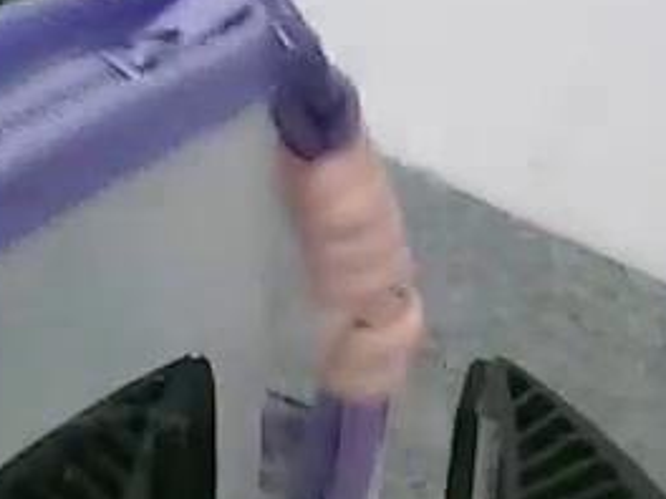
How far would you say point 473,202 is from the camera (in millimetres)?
500

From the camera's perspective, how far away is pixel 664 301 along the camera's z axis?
466 mm

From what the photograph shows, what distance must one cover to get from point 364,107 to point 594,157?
0.11m

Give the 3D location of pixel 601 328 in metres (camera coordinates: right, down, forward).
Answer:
(0.104, 0.030, 0.444)

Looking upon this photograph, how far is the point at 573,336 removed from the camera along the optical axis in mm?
439

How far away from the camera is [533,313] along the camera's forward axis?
445 millimetres

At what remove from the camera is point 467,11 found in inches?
18.56

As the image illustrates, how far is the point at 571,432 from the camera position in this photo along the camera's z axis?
0.12 metres

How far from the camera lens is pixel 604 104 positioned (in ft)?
1.51

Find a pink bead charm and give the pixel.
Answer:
(346, 243)

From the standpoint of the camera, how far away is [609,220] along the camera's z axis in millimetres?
483

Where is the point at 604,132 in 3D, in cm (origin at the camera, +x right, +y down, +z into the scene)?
(11.1, -4.8, 46.7)

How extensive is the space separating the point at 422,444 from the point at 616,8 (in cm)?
18.8

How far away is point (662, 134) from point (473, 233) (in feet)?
0.28
